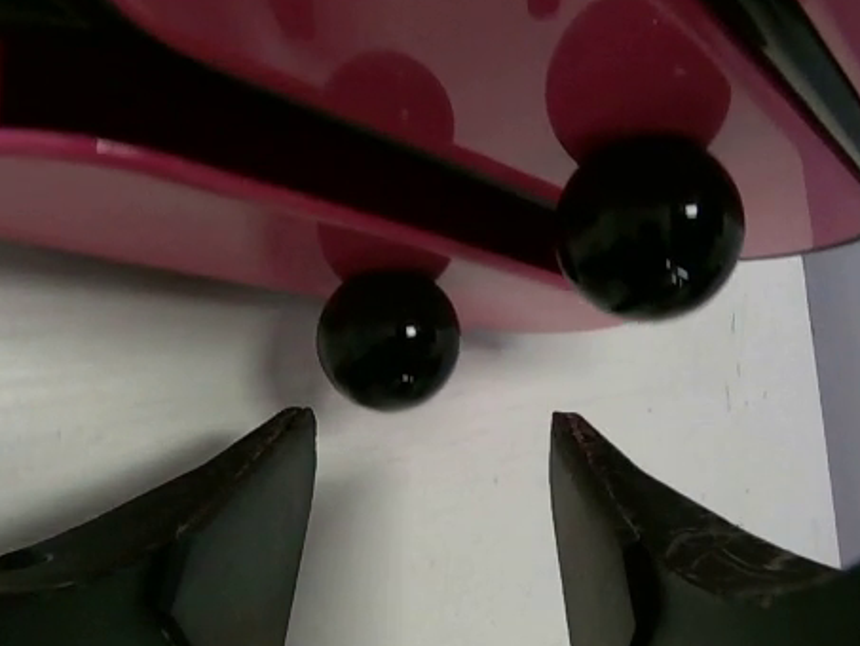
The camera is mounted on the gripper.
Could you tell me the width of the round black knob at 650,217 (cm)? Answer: 2.9 cm
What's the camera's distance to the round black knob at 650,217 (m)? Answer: 0.112 m
